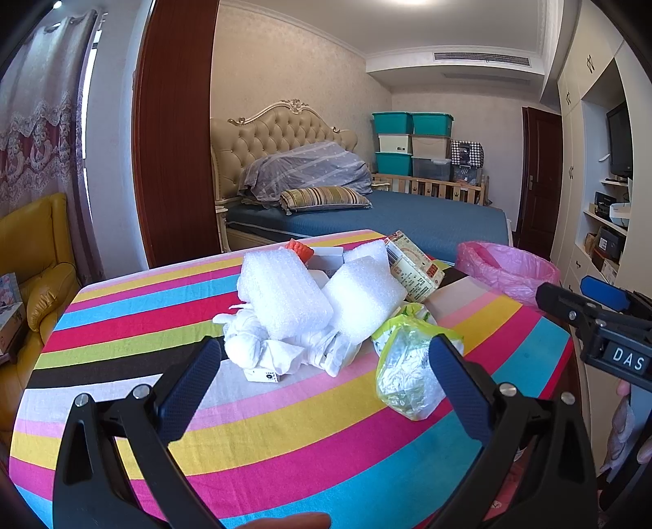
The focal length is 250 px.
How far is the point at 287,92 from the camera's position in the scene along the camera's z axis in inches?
85.71

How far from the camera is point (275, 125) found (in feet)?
6.85

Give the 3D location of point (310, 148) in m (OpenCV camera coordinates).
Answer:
(-0.143, -1.063, 2.054)

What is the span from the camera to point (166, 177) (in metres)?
0.64

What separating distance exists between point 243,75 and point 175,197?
1930 millimetres

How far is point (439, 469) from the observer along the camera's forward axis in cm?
13.5

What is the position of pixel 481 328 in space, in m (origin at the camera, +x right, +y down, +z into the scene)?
(0.213, 0.083, 0.293)

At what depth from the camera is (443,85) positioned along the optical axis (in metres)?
3.09

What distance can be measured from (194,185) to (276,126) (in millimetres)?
1748

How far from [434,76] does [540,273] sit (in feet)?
13.21

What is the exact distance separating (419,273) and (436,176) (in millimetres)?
3310

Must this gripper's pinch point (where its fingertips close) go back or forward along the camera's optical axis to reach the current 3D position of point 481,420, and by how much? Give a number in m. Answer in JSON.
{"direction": "back", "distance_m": 0.073}

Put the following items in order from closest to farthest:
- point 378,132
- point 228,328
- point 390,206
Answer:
point 228,328, point 390,206, point 378,132

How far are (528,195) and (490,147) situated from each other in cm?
97.4

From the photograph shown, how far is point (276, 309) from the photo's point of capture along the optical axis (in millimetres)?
199

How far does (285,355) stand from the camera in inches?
7.84

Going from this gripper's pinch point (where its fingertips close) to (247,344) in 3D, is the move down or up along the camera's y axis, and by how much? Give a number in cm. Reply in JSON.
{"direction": "down", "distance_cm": 2.9}

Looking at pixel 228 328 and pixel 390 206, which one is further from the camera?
pixel 390 206

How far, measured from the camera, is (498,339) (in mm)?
266

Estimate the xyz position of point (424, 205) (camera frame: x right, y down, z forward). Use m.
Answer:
(0.763, -0.492, 1.827)

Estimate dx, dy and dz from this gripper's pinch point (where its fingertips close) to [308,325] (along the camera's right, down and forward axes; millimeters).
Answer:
(-15, 14, 77)

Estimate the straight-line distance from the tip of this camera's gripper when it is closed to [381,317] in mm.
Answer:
96

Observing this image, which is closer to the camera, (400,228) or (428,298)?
(428,298)

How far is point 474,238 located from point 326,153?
152.2cm

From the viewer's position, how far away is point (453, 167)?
290.1 cm

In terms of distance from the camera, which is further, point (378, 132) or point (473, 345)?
point (378, 132)

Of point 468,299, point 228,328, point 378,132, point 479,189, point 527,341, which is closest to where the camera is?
point 228,328
